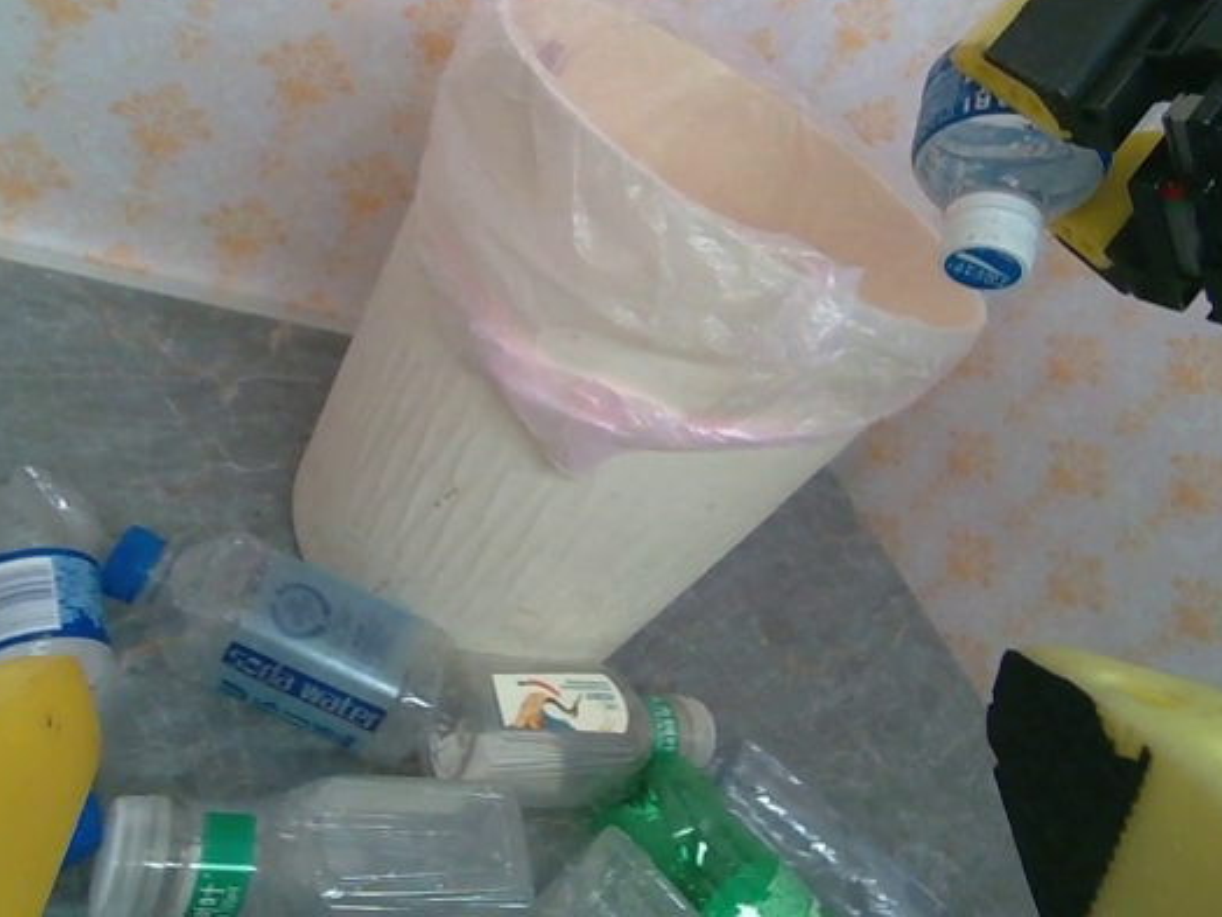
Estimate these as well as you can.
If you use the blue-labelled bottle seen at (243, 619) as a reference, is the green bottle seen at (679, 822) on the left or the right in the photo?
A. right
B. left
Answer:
A. right
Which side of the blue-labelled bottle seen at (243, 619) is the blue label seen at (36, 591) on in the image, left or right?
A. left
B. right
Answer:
A. left
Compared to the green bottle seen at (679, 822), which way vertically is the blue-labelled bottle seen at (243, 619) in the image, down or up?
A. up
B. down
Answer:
A. up
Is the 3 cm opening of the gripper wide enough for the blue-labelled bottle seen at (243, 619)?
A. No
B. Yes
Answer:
A. No
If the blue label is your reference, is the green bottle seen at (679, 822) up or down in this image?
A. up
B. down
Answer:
B. down
